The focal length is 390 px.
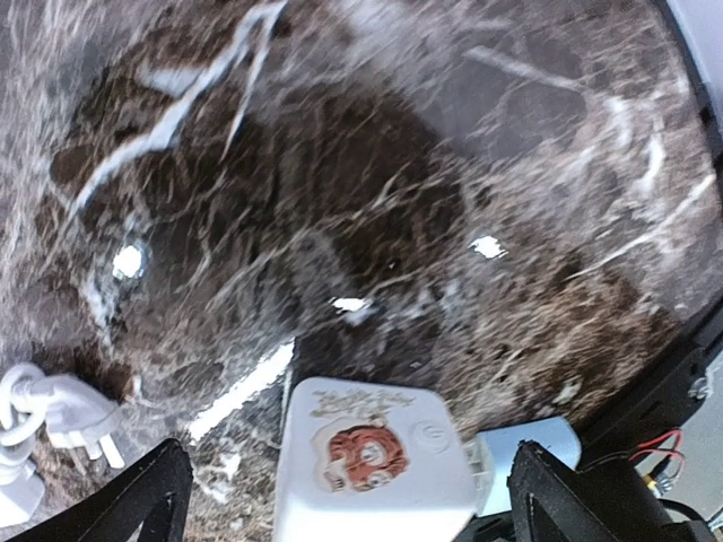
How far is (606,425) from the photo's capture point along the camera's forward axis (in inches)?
6.44

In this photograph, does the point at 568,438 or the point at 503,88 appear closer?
the point at 503,88

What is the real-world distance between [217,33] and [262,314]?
0.291ft

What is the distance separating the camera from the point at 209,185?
0.353 feet

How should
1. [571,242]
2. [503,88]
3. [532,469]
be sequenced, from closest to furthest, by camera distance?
[532,469] < [503,88] < [571,242]

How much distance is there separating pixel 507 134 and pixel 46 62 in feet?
0.493

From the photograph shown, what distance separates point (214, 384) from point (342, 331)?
0.176 feet

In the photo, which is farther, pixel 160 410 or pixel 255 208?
pixel 160 410

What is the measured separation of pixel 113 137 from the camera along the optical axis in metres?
0.098

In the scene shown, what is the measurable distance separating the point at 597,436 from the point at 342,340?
0.496 feet

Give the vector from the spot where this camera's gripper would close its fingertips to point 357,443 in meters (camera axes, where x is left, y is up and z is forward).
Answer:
(-0.002, 0.001, 0.014)

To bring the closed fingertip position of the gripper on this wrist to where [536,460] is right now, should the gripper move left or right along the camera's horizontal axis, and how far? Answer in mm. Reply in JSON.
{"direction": "right", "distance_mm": 46}

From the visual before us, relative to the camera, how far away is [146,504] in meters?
0.068

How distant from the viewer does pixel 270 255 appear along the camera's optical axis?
118mm

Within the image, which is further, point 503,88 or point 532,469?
point 503,88

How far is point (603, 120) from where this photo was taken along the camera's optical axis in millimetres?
108

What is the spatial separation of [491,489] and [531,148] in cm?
13.4

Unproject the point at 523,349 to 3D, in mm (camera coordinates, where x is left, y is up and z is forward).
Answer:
(-68, -31, 141)

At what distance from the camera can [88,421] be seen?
0.113 metres

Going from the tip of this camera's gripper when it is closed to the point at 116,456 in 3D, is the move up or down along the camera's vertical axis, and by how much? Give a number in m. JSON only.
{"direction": "down", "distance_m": 0.024}

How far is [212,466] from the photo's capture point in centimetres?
15.3

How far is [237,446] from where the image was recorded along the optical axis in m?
0.149

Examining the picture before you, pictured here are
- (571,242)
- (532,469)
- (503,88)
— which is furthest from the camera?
(571,242)

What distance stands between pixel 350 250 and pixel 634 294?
0.125 metres

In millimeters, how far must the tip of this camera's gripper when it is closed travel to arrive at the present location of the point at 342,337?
48

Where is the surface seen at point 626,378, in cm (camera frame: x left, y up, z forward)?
(-14.0, -5.4, 15.7)

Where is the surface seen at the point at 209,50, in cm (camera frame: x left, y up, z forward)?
(4.0, 6.3, 9.2)
